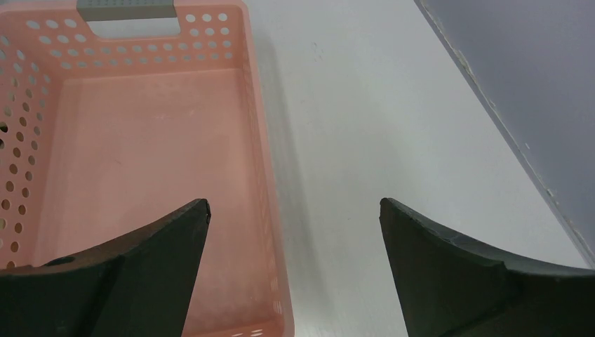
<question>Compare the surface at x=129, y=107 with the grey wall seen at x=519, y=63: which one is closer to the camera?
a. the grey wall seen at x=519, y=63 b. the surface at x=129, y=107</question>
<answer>b</answer>
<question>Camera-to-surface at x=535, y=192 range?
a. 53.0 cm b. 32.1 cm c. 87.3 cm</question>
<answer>b</answer>
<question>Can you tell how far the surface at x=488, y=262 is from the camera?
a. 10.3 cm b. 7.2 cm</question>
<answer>b</answer>
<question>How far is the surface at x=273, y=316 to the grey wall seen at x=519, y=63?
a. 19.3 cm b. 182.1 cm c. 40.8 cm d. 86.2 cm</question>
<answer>c</answer>
